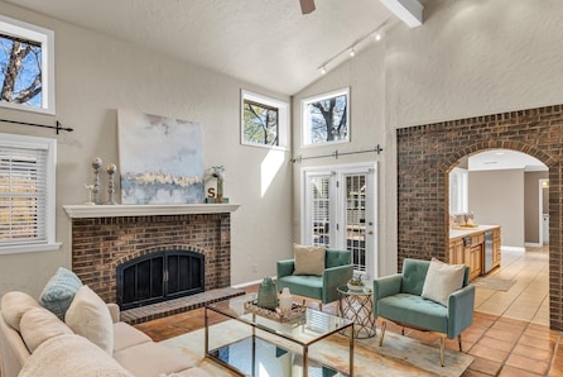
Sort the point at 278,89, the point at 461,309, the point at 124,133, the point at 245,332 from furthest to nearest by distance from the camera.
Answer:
the point at 278,89, the point at 124,133, the point at 245,332, the point at 461,309

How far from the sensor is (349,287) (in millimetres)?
3731

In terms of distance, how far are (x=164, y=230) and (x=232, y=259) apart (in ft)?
4.46

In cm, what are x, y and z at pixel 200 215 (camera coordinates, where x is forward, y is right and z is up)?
(543, -127, -44)

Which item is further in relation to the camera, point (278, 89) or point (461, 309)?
point (278, 89)

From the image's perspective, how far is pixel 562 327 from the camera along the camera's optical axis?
387cm

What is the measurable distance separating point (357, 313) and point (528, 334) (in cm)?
191

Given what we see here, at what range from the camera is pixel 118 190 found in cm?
458

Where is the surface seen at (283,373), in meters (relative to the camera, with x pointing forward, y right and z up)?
(2.86, 0.02, -1.59)

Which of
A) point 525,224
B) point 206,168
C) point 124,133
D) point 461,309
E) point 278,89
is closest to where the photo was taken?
point 461,309

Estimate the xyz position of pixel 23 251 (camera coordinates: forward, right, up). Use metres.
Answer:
(3.79, -2.81, -0.69)

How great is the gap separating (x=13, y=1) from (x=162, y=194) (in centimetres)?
260

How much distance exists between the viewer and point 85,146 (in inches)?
171

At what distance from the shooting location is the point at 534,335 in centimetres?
372

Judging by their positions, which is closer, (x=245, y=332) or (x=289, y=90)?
(x=245, y=332)

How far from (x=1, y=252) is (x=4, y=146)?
1116 millimetres

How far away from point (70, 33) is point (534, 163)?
10.6 m

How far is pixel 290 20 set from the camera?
5.12 metres

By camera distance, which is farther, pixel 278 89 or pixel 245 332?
pixel 278 89

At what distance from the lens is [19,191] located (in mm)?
3842

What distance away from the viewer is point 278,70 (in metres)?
6.16

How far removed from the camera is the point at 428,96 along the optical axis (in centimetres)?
512

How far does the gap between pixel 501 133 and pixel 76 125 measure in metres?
5.30
